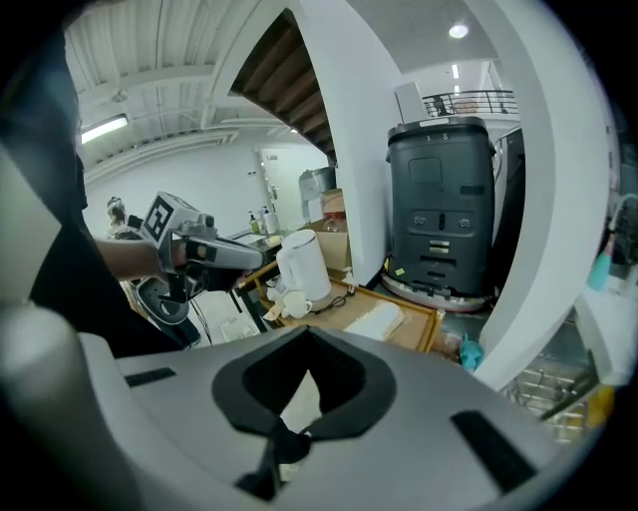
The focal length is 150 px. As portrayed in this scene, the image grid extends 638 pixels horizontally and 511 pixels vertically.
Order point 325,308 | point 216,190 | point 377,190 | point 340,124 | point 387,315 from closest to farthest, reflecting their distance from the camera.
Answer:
point 387,315 → point 325,308 → point 340,124 → point 377,190 → point 216,190

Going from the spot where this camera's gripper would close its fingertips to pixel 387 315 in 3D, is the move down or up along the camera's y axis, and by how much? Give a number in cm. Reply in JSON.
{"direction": "down", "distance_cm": 13.3}

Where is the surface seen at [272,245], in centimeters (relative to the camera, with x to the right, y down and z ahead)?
(-20.0, -5.1, 76.1)

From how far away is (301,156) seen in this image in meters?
3.48

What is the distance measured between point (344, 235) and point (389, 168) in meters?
0.68

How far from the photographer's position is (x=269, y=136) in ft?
9.56

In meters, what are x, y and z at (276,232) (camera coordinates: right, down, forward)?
(-0.254, -0.167, 1.079)

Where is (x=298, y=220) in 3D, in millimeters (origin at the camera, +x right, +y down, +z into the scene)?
(-332, -890, 3794)

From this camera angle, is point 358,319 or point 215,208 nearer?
point 358,319

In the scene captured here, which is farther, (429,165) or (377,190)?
(377,190)

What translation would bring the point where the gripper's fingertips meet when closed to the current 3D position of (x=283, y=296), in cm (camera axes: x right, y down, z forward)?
(-11.5, 13.1, 53.5)

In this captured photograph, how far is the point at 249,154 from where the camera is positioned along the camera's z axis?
278.8 centimetres

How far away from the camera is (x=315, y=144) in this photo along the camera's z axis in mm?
2292

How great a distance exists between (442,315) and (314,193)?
6.536ft

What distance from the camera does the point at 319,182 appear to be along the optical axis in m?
1.91

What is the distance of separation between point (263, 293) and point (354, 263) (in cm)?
61.0

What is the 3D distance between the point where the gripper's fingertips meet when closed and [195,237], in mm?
186

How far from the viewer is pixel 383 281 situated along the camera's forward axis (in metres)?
1.03

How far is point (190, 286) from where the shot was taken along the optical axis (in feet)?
0.60

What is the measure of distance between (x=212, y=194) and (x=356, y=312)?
10.568 feet

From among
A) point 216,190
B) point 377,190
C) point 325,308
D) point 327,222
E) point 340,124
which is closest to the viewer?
point 325,308

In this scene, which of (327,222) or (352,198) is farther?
(327,222)

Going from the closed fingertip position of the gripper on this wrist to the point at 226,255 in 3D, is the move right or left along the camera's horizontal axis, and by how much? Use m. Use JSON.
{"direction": "left", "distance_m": 0.099}

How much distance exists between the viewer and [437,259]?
697 mm

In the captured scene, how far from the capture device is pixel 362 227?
0.86 metres

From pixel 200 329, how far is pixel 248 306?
1.40 meters

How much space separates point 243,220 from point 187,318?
7.376ft
